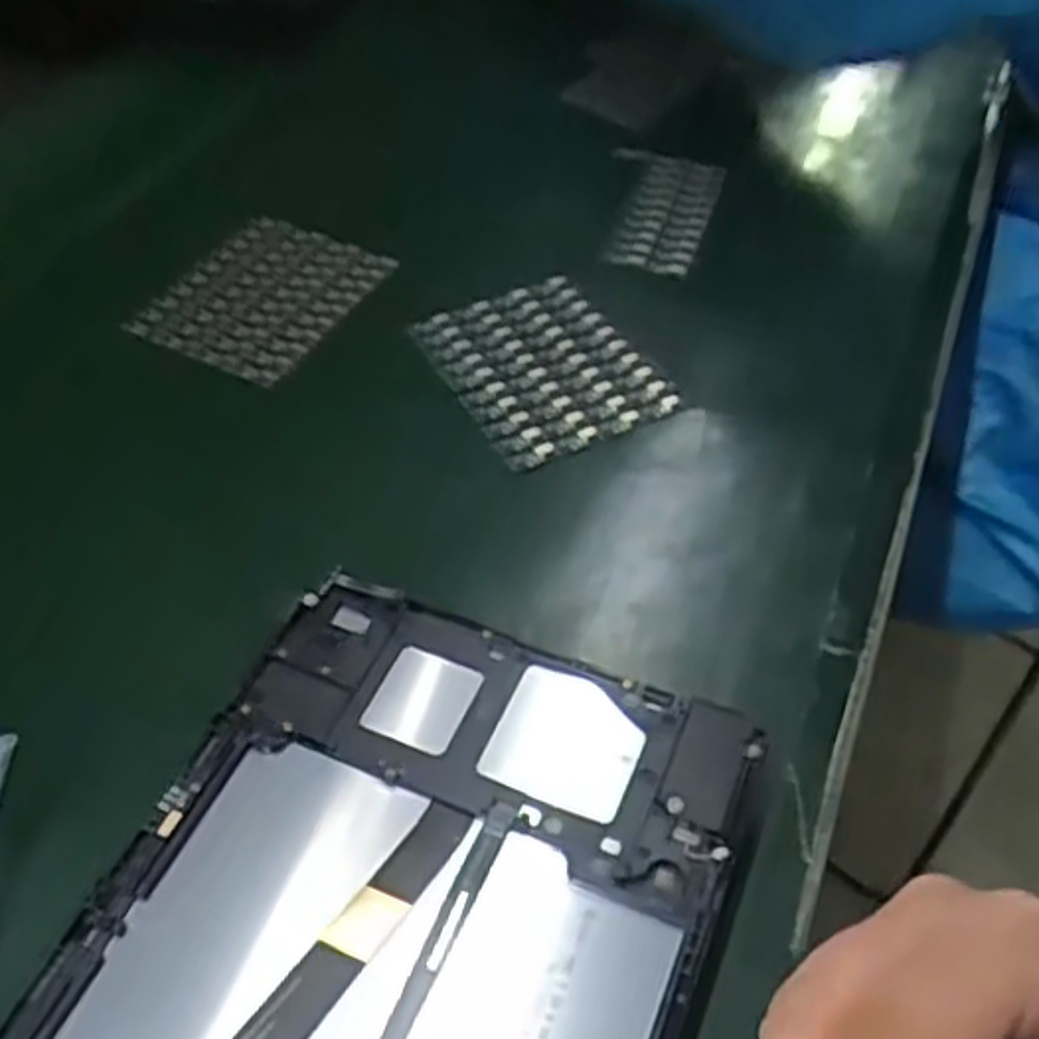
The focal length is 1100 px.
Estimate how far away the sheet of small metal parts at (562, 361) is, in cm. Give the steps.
Endpoints: (408, 330), (682, 404)
Real span ≈ 12.0 cm
Span in the image = √((682 − 408)² + (404 − 330)²) = 284 px
Distance from the camera = focal length × real span / span in the image = 1100 × 12.0 / 284 = 46.5 cm
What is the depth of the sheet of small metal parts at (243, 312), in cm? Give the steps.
Endpoints: (124, 329), (395, 261)
Real span ≈ 12.4 cm
Span in the image = √((395 − 124)² + (329 − 261)²) = 279 px
Distance from the camera = focal length × real span / span in the image = 1100 × 12.4 / 279 = 48.9 cm
